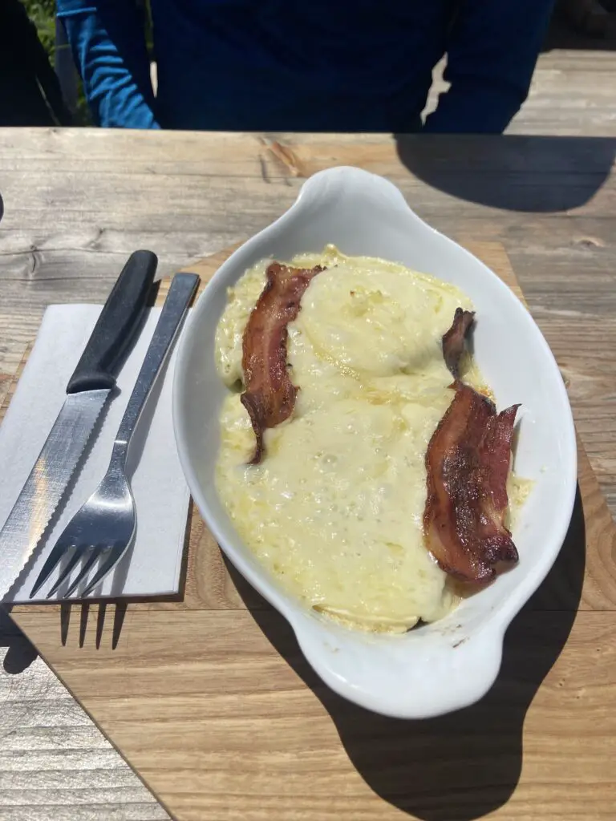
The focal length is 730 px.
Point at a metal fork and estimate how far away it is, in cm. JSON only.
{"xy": [115, 490], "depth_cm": 36.6}
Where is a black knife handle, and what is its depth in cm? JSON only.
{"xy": [115, 325], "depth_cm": 43.3}
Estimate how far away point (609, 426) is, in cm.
43.9
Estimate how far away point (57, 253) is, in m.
0.525
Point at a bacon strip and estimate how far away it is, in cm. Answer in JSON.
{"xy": [468, 478], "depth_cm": 34.5}
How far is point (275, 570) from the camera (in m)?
0.321
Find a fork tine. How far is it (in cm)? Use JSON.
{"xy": [48, 567], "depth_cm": 33.9}
